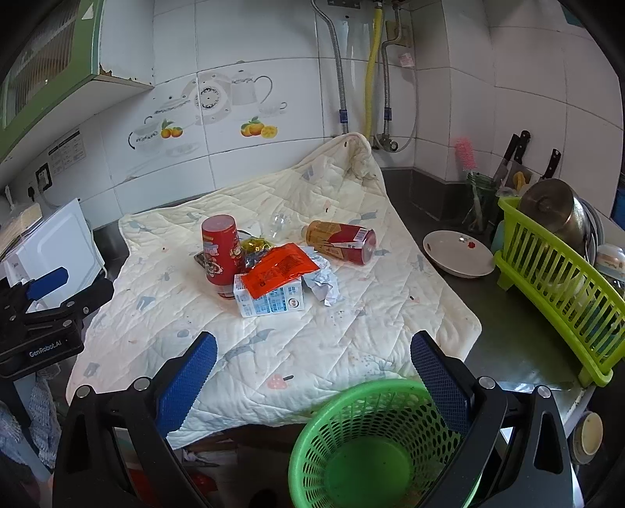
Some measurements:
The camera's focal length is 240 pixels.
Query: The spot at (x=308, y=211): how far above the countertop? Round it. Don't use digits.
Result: Five centimetres
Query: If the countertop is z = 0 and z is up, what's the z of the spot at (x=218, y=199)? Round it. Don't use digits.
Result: Nine centimetres
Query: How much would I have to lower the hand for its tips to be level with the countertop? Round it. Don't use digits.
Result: Nineteen centimetres
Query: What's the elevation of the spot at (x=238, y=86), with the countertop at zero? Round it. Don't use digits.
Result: Thirty-nine centimetres
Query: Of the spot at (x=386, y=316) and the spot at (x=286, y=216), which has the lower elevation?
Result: The spot at (x=386, y=316)
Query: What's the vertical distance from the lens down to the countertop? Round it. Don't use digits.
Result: Thirty centimetres
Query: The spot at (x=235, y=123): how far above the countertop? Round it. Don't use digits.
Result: Twenty-nine centimetres
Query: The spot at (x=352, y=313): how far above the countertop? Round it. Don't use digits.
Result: Zero centimetres
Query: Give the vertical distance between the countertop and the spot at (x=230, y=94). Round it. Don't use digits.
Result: Thirty-seven centimetres
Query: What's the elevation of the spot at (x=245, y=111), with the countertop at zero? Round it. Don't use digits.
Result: Thirty-two centimetres
